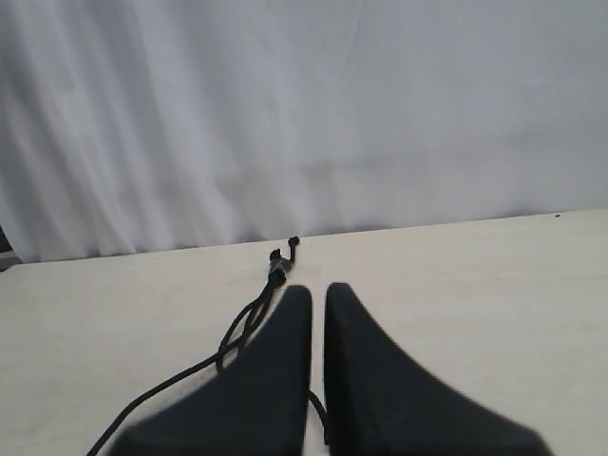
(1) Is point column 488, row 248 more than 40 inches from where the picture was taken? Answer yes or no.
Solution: No
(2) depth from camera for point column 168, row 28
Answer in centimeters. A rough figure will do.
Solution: Approx. 69 centimeters
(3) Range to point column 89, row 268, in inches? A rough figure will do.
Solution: Approx. 33 inches
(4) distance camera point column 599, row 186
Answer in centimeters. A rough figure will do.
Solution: Approx. 65 centimeters
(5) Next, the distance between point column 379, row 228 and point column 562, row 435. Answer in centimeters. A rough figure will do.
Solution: Approx. 43 centimeters
